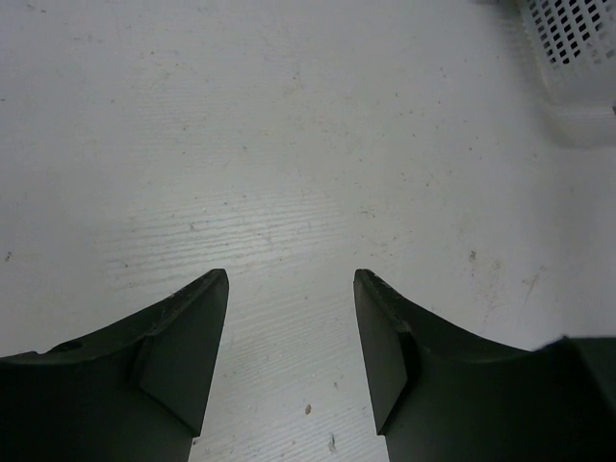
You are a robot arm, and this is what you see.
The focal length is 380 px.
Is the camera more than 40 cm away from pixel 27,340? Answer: No
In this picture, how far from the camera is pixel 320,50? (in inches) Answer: Its depth is about 12.3 in.
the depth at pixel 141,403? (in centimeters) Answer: About 7.4 cm from the camera.
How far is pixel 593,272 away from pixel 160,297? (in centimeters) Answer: They're about 44.9 cm apart.
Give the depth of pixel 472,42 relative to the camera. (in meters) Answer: The camera is 0.411 m from pixel 472,42.
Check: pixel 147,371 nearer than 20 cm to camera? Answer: Yes
